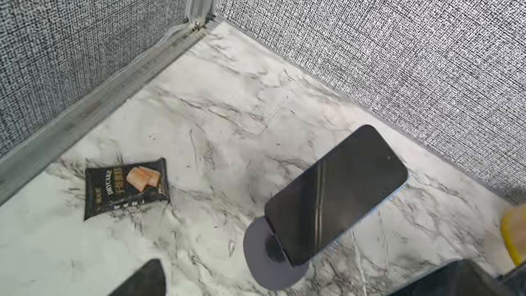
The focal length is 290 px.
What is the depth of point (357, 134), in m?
0.31
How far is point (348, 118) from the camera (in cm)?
54.8
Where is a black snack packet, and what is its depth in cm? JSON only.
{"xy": [135, 184], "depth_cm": 30.8}
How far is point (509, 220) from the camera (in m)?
0.55
